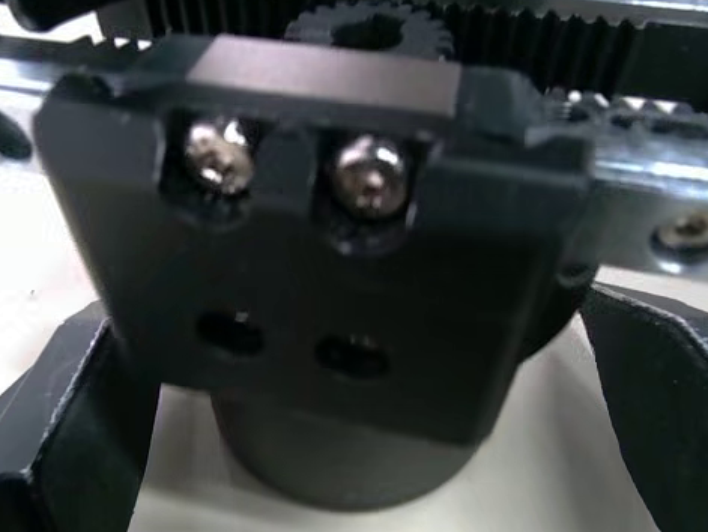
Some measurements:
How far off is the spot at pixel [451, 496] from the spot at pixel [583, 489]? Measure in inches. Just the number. 0.8
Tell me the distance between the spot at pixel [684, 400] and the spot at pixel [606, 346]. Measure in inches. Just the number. 0.8
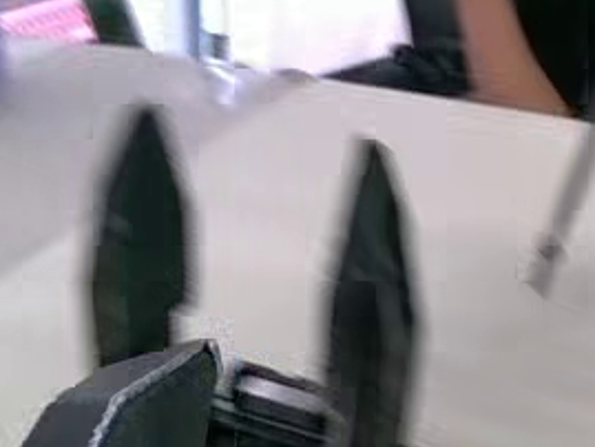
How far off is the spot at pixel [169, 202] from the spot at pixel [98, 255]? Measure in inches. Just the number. 0.7
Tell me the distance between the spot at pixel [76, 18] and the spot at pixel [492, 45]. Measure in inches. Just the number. 20.4
